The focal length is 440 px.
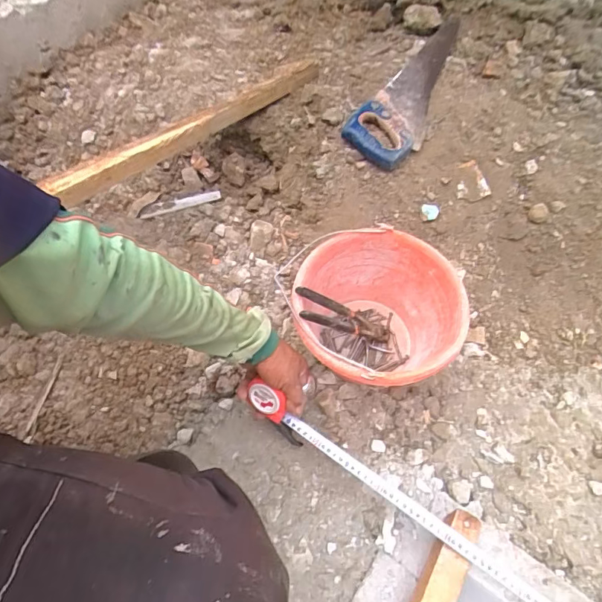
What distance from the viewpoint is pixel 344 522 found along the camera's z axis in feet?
1.940

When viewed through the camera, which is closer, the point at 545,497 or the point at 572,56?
the point at 545,497

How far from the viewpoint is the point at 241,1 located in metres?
1.083

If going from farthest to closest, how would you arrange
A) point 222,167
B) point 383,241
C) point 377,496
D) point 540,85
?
point 540,85 → point 222,167 → point 383,241 → point 377,496

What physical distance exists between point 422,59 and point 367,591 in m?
0.988

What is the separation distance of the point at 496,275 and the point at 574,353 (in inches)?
7.10

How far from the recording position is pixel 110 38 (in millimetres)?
946

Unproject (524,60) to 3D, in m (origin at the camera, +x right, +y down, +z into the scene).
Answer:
(0.503, -0.539, 1.016)

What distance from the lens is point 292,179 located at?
858mm

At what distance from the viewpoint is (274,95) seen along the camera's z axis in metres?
0.856

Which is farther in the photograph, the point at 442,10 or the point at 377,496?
the point at 442,10

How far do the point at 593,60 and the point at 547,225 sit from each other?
48.3cm

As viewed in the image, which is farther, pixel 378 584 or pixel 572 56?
pixel 572 56

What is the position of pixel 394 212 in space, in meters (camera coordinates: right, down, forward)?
(0.171, -0.161, 0.816)

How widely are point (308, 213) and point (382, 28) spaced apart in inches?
22.70

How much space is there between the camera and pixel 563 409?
698 mm

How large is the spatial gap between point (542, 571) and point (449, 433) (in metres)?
0.205

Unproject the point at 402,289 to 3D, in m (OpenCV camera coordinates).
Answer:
(0.167, -0.018, 0.733)

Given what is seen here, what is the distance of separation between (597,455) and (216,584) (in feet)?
2.166

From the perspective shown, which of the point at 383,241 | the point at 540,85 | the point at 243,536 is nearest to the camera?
the point at 243,536

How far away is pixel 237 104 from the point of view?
2.550 feet

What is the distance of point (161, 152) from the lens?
27.70 inches

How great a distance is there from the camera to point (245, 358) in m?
0.537
